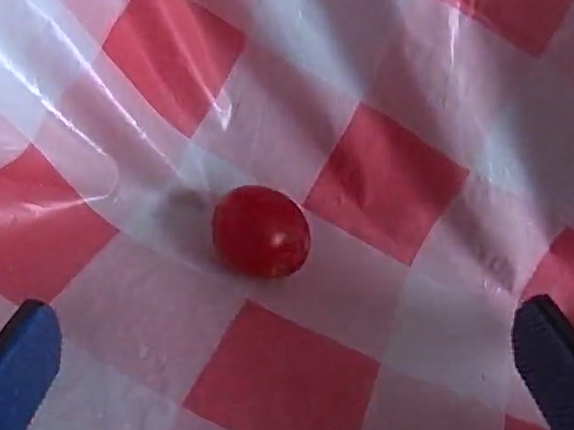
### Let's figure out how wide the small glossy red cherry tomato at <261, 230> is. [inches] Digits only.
1.5

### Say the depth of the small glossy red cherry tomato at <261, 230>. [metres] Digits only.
0.200

